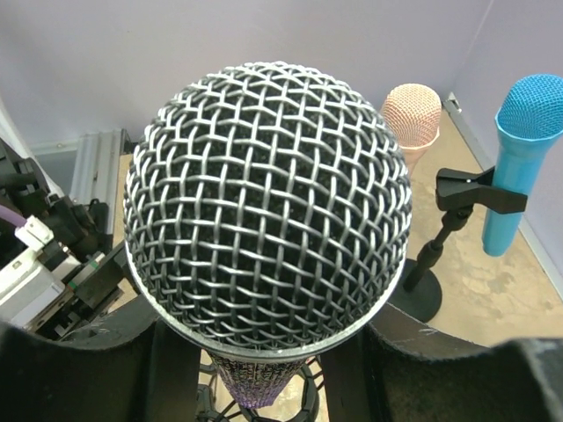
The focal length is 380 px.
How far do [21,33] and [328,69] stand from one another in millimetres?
553

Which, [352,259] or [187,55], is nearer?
[352,259]

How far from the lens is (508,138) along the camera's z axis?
0.315 metres

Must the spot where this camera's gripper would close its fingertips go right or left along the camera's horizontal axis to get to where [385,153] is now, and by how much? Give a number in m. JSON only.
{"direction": "right", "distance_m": 0.029}

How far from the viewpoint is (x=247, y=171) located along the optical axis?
6.3cm

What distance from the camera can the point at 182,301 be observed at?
69 millimetres

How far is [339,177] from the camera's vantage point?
67 millimetres

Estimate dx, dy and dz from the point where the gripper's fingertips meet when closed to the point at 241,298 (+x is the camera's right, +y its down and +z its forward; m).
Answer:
(0.002, -0.013, -0.082)

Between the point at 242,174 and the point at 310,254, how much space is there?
18 mm

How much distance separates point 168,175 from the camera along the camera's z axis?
0.218ft

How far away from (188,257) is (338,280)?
2.7cm

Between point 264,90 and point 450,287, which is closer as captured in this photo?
point 264,90

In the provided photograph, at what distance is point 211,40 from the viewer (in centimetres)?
68.5

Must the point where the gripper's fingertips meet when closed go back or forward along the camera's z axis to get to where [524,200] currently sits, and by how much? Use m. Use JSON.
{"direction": "forward", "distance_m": 0.213}

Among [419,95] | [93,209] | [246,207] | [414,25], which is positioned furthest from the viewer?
[414,25]

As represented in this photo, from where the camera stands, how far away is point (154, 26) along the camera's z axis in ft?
2.119

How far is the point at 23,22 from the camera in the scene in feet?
1.961

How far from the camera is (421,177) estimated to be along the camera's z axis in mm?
741

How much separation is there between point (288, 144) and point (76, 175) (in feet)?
2.622

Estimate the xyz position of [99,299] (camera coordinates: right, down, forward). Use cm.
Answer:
(-16.2, 7.9, 33.1)

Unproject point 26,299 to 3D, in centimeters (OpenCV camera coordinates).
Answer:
(-17.0, 5.9, 24.5)

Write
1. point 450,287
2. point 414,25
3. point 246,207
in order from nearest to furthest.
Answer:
point 246,207
point 450,287
point 414,25

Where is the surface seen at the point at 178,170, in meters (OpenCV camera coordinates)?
(-0.018, -0.007, 0.066)

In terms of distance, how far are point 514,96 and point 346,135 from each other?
11.41 inches

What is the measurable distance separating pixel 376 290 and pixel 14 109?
873 millimetres

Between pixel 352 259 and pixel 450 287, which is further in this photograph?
pixel 450 287

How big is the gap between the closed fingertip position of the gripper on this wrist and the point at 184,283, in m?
0.083
